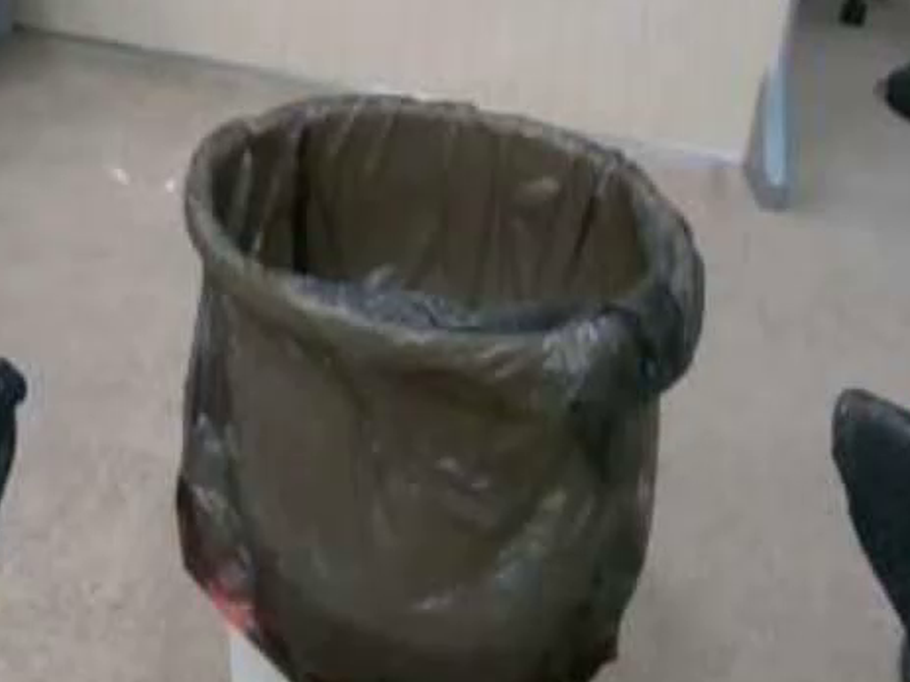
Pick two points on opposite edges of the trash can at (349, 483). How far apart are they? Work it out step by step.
True size ≈ 23.1 cm
Opposite edges: (179, 479), (651, 491)
Size in the image = √((651 − 179)² + (491 − 479)²) = 472 px
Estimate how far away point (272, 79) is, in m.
1.481
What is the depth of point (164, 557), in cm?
65.9
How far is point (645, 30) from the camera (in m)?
1.346
